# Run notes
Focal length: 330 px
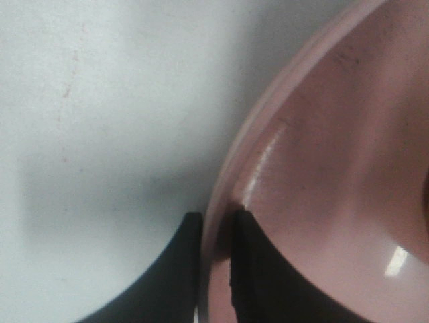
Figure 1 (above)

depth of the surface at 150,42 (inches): 4
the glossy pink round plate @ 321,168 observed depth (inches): 5
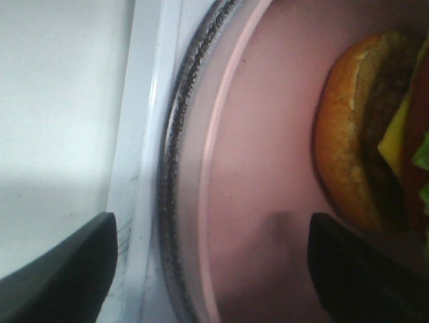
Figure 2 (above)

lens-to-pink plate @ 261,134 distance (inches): 6
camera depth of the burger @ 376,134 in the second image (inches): 6
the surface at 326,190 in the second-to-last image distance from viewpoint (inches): 5
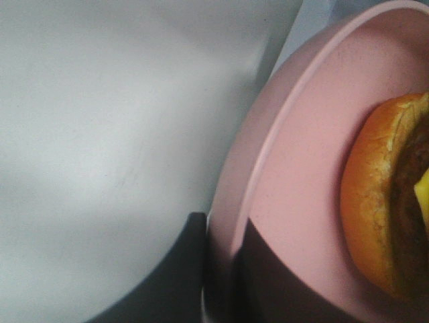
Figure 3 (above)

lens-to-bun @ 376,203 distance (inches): 5
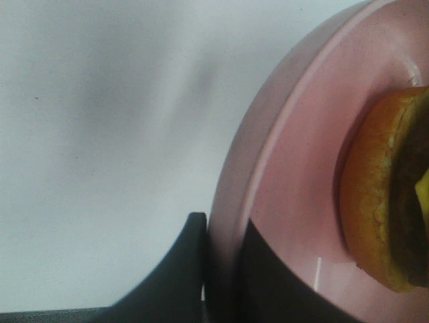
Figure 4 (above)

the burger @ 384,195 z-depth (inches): 5
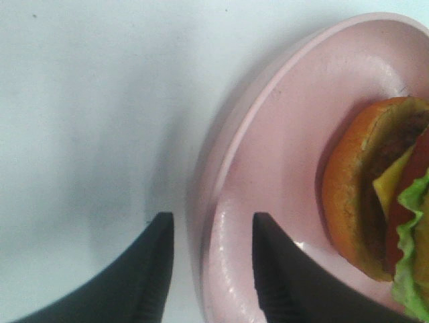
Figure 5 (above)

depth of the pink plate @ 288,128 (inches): 7
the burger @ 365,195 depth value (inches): 7
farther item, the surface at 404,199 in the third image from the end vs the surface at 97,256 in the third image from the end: surface at 97,256 in the third image from the end
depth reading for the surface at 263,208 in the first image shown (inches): 5
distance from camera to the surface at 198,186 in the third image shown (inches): 9
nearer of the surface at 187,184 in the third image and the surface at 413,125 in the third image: surface at 413,125 in the third image
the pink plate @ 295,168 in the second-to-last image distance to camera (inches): 5
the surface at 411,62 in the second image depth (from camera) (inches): 6
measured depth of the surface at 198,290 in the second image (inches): 4
